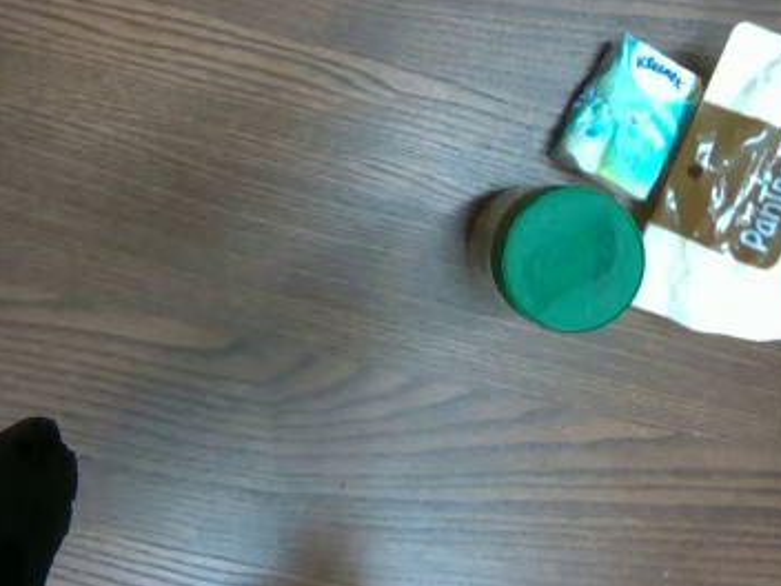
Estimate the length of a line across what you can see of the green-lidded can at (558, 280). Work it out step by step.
True span ≈ 6.3 cm
Edge pixels: (558, 187), (558, 331)
Apparent span = 331 - 187 = 144 px
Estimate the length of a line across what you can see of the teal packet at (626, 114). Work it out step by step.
True span ≈ 5.6 cm
Edge pixels: (582, 92), (677, 140)
Apparent span = √((677 - 582)² + (140 - 92)²) = 106 px
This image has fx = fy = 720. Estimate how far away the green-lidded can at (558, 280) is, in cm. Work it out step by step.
Depth = focal length × true span / apparent span = 720 × 6.3 / 144 = 31.5 cm
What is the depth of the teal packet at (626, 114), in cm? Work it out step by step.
Depth = focal length × true span / apparent span = 720 × 5.6 / 106 = 38.0 cm
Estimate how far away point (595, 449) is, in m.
0.41
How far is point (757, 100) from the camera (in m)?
0.37
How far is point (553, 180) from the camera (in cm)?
40.0
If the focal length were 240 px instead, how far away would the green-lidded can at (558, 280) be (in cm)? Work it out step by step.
Depth = focal length × true span / apparent span = 240 × 6.3 / 144 = 10.5 cm
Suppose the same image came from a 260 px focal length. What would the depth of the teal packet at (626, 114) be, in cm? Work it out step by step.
Depth = focal length × true span / apparent span = 260 × 5.6 / 106 = 13.7 cm
